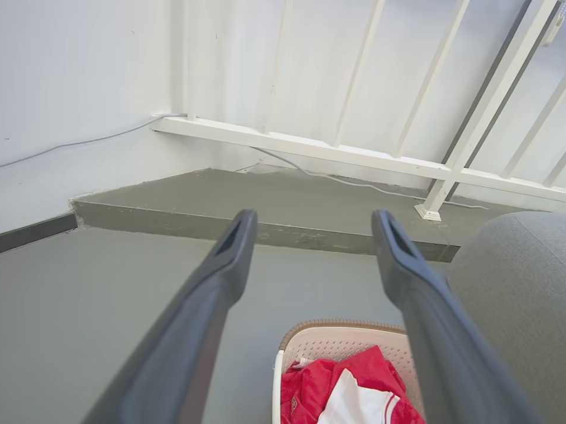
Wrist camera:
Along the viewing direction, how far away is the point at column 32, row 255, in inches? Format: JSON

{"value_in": 25.3}

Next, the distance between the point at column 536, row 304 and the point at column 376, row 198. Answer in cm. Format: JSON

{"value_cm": 58.7}

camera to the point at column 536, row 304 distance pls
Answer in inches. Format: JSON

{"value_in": 17.5}

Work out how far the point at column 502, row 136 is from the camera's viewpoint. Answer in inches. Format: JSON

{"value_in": 38.1}

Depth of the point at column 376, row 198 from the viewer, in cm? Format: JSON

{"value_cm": 98.6}

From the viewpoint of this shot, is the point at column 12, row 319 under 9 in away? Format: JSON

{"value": false}

